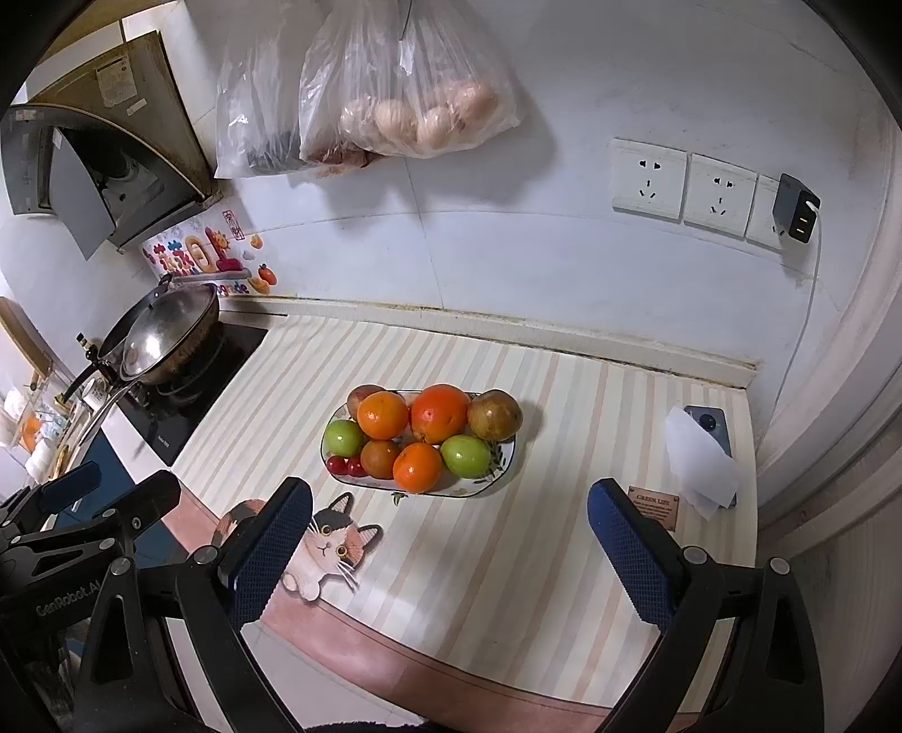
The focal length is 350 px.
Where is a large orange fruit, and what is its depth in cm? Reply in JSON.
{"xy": [440, 408], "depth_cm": 42.5}
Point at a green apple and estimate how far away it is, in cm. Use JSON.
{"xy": [465, 454], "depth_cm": 40.1}
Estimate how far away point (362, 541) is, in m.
0.404
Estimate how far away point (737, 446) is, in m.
0.371
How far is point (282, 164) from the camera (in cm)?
32.7
